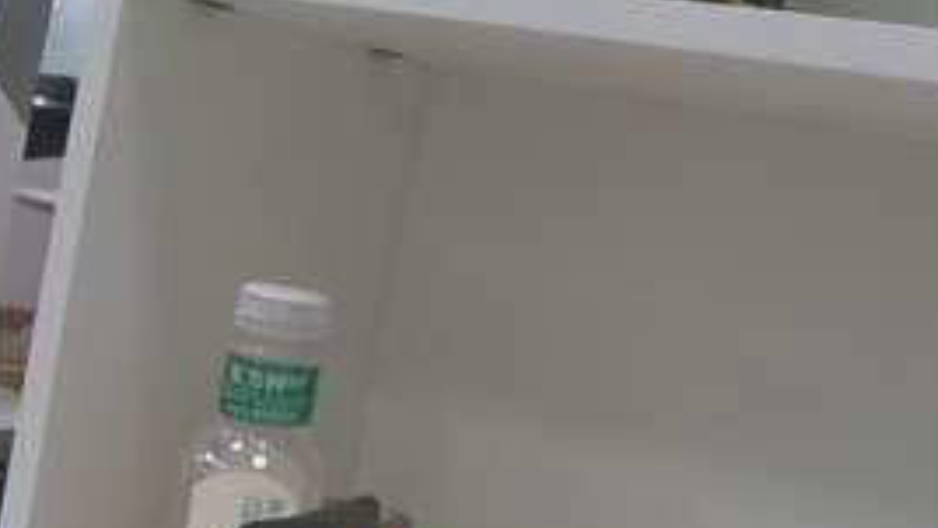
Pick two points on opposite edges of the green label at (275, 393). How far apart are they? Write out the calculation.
Physical size ~ 3.8 cm
Edges: (223, 386), (313, 399)
Size in the image = sqrt((313 - 223)**2 + (399 - 386)**2) = 91 px
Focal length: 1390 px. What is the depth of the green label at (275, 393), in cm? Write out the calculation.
Distance from the camera = focal length * physical size / size in the image = 1390 * 3.8 / 91 = 58.0 cm
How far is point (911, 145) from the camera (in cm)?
69.5
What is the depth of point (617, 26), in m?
0.503
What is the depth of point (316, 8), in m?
0.591
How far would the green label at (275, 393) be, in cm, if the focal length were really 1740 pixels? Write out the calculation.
Distance from the camera = focal length * physical size / size in the image = 1740 * 3.8 / 91 = 72.7 cm
